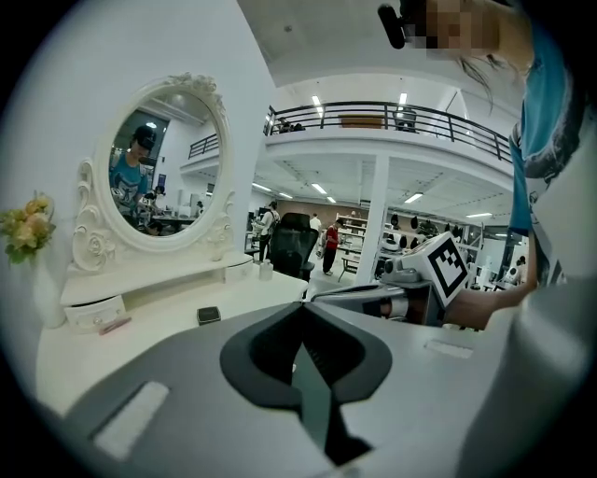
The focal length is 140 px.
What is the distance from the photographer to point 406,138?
1.68m

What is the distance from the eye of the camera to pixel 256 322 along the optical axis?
0.239ft

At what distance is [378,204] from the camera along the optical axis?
2115mm

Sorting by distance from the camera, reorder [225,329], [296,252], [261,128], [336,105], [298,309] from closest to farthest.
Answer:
[225,329], [298,309], [261,128], [296,252], [336,105]

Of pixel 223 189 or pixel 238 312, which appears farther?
pixel 223 189

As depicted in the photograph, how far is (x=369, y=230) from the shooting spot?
7.239 ft

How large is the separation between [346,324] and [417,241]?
3210mm

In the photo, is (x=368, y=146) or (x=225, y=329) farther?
(x=368, y=146)

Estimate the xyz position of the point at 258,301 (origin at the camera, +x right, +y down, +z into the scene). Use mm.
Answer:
(-155, 244, 483)

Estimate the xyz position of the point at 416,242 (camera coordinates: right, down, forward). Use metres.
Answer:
(2.298, 0.138, 2.335)

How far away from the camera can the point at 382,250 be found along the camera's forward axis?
229.0 centimetres

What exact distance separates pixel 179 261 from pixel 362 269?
245.0cm

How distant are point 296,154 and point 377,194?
1.76 m

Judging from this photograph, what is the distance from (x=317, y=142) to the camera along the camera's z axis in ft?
7.81

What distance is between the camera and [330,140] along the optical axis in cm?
226.9

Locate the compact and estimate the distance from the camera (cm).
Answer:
[207,316], 31.9 cm

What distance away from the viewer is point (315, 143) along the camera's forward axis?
94.35 inches

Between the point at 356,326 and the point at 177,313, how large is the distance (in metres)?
0.50
